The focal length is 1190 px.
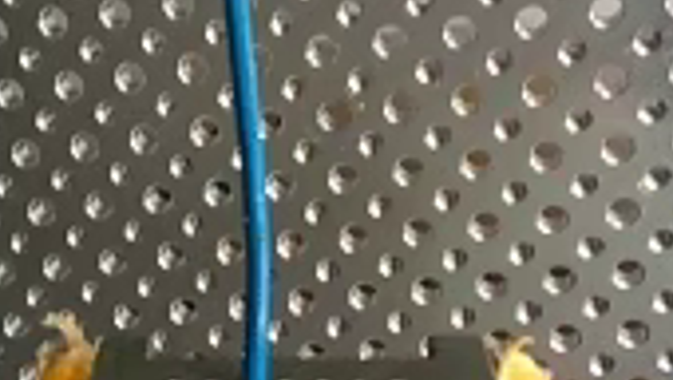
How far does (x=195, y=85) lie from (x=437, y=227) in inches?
3.35

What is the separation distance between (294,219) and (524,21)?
0.091 metres

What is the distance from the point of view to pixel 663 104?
0.345m

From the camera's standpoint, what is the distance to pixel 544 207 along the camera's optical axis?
358 mm

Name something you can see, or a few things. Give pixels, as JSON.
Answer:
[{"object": "blue cable", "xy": [243, 124]}]

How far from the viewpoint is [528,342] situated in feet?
1.229

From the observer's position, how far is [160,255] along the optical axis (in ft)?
1.251

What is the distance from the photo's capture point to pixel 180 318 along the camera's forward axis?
0.389 m

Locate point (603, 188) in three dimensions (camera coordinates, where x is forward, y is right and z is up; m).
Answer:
(0.354, 0.078, 0.000)

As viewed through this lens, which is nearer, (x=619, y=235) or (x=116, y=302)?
(x=619, y=235)

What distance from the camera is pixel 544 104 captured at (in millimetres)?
348

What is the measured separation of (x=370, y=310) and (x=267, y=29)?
3.73 inches

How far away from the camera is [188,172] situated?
1.215ft

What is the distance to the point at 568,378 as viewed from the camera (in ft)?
1.236

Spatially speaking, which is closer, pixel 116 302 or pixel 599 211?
pixel 599 211

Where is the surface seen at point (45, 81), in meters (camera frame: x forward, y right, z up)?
(0.364, -0.090, 0.034)

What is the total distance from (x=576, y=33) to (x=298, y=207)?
9.7cm
